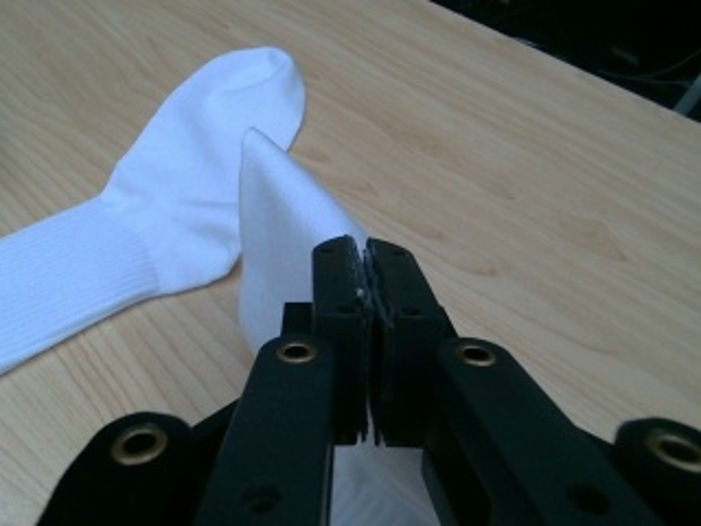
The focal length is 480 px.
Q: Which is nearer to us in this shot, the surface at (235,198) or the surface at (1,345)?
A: surface at (1,345)
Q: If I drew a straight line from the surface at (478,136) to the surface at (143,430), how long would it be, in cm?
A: 30.4
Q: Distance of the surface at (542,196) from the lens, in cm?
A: 29.1
